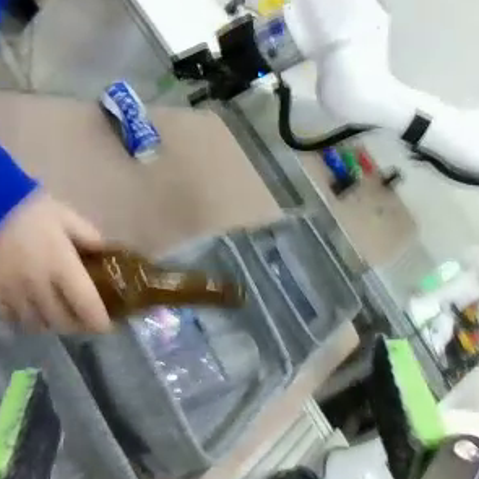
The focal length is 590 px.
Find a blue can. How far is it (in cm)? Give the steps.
Location: (132, 119)
Opposite edges: (110, 84), (151, 156)
Size in the image = √((151 - 110)² + (156 - 84)²) = 83 px
True size ≈ 13.9 cm
Distance from the camera = focal length × true size / size in the image = 590 × 13.9 / 83 = 98.8 cm
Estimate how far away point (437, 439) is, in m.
0.097
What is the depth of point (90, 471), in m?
0.515
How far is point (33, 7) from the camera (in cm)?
266.7
